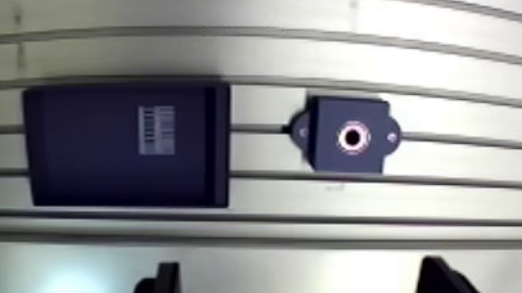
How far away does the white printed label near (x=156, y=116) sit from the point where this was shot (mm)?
around 491 millimeters

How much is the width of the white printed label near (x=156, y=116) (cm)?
around 3.6 centimeters

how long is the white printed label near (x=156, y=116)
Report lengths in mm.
around 51 millimeters

